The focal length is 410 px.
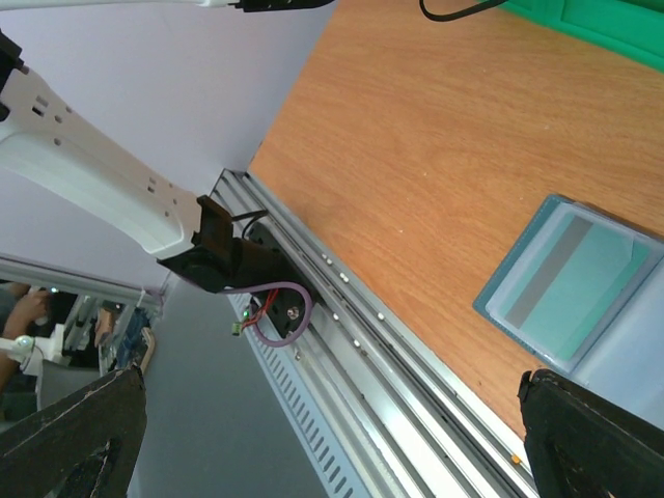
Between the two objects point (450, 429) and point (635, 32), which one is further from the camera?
point (450, 429)

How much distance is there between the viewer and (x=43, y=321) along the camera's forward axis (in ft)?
4.51

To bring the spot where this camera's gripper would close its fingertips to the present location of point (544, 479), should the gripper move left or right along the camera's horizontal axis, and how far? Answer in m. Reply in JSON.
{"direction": "right", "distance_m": 0.044}

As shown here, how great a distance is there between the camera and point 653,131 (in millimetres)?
265

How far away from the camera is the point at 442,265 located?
1.171 ft

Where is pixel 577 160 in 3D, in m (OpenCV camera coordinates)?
(0.182, -0.063, 0.296)

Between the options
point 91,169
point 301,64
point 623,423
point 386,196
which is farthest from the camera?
point 301,64

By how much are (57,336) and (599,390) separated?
1.49 m

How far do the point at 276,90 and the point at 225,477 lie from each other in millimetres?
617

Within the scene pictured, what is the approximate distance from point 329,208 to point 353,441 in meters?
0.26

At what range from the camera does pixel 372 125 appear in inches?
19.13

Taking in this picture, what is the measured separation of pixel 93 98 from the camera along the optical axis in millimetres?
618

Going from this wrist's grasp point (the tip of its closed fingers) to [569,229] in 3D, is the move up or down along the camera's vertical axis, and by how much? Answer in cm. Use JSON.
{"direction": "up", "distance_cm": 4.5}

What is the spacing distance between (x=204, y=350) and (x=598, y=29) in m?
0.60

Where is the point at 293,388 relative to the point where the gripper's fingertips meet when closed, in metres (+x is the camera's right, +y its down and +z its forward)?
(-0.040, 0.122, 0.351)

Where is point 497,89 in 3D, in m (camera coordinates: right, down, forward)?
(0.153, -0.142, 0.367)

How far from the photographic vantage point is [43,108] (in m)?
0.30

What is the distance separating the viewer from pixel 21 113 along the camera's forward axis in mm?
279

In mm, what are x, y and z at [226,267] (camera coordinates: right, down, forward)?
(-113, 23, 451)

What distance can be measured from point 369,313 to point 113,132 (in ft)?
1.73

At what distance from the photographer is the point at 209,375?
589 mm

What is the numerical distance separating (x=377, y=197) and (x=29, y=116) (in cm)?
31.0

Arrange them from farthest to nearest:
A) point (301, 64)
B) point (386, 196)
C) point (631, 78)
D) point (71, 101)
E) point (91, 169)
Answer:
point (301, 64) → point (71, 101) → point (386, 196) → point (91, 169) → point (631, 78)

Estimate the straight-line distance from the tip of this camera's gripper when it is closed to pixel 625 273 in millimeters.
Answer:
232

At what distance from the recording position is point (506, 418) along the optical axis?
28.0 centimetres

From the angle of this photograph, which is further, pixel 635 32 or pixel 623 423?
pixel 635 32

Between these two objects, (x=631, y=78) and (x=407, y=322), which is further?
(x=407, y=322)
